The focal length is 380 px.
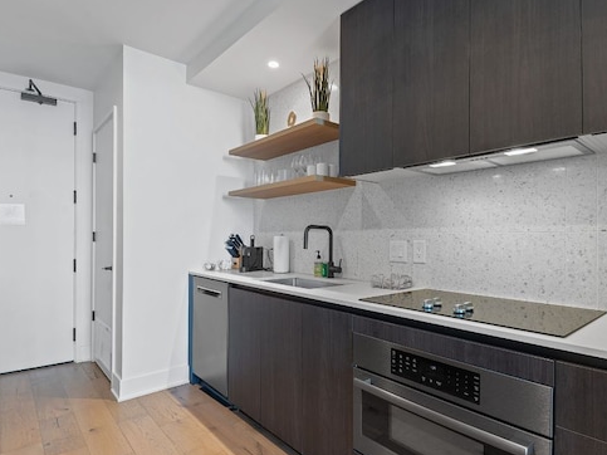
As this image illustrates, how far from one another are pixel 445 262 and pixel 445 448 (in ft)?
3.04

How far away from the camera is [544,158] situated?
5.18 feet

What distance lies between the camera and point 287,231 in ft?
10.4

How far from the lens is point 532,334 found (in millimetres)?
1073

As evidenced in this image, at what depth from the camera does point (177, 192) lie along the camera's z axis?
317 centimetres

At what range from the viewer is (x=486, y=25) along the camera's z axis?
57.3 inches

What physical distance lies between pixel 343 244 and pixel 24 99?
3173mm

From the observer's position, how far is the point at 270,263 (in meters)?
3.29

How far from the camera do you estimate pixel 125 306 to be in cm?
289

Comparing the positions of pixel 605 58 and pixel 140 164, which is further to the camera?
pixel 140 164

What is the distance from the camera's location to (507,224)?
5.66 feet

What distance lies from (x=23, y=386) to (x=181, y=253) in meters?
1.64

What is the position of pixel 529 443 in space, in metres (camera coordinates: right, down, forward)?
(0.66, 0.63, 1.07)

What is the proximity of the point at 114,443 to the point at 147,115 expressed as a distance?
7.39 ft

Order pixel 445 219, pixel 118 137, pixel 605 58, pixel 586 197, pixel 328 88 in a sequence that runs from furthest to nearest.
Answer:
pixel 118 137 > pixel 328 88 > pixel 445 219 > pixel 586 197 > pixel 605 58

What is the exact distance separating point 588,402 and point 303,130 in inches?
77.7

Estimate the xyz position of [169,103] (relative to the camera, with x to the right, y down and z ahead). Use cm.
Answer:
(-107, -99, 314)

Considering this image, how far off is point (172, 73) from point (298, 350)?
96.3 inches

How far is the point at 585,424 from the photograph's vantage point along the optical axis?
38.0 inches

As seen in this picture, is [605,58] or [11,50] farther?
[11,50]

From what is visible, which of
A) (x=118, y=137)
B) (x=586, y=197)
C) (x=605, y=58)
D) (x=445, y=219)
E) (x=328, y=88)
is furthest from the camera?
(x=118, y=137)

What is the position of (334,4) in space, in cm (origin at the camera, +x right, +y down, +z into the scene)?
(17, -118, 205)
